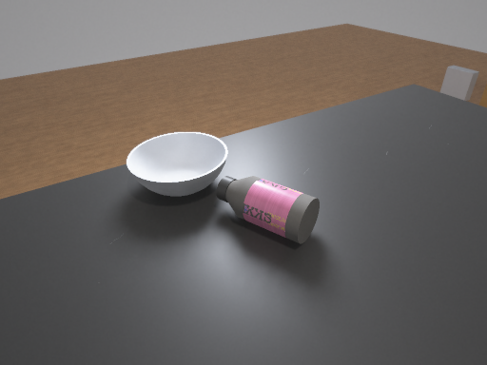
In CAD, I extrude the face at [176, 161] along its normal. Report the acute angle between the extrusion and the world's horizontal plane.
48°
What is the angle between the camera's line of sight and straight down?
55°
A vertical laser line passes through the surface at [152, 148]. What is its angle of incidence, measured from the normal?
68°
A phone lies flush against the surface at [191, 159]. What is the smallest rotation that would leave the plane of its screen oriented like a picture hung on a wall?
47°
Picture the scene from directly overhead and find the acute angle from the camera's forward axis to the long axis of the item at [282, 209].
54°
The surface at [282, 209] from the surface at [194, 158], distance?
20 cm
